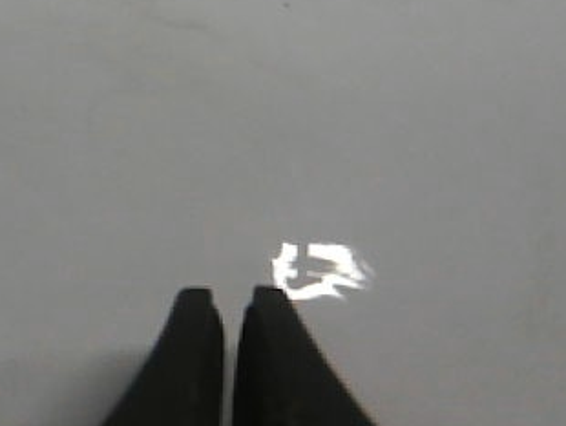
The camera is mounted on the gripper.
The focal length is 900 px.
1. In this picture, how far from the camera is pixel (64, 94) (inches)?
~6.0 inches
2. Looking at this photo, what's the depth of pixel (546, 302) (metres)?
~0.159 metres
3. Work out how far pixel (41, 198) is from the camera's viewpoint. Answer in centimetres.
~15.1 centimetres
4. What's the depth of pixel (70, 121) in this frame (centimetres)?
~15.1 centimetres
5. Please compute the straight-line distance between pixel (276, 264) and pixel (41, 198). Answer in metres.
~0.041 metres
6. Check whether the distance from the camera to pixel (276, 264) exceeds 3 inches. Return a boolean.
True
